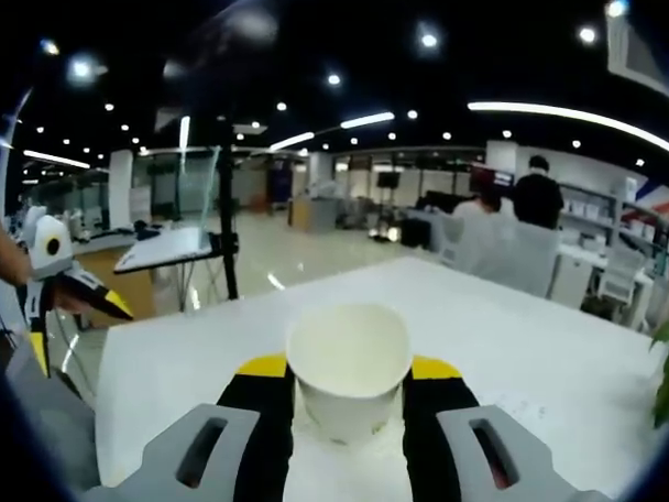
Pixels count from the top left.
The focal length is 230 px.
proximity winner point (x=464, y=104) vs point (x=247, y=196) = point (x=464, y=104)
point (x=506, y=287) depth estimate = 2.4ft
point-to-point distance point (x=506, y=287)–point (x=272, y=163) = 20.2ft
